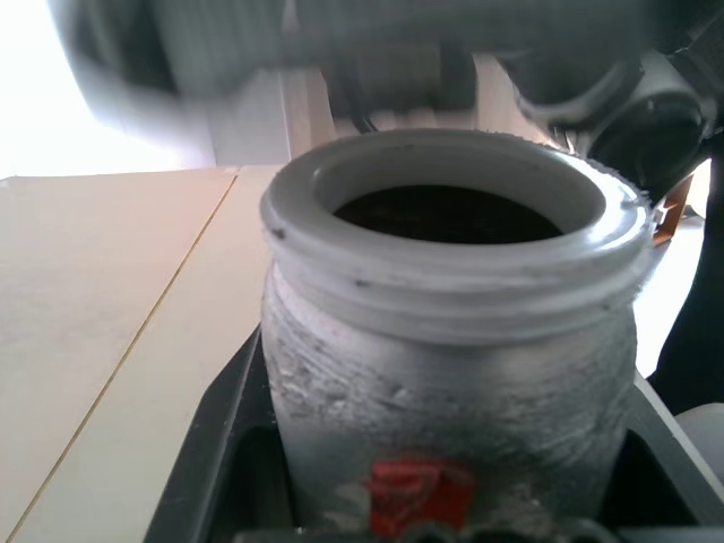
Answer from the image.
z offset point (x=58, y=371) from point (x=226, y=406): 28.0 centimetres
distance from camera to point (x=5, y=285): 44.9 centimetres
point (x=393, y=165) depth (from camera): 6.4 centimetres
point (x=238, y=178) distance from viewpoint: 67.2 centimetres
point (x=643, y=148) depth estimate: 22.0 centimetres
